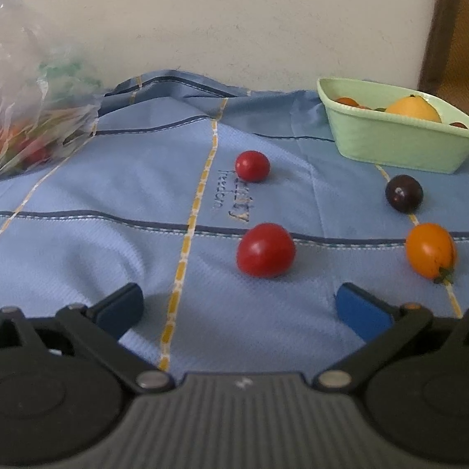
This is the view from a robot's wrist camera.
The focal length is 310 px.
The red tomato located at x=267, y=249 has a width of 30 millimetres.
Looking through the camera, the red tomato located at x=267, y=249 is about 151 millimetres away.
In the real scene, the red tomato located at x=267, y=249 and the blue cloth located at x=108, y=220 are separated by 114 millimetres, point to point.
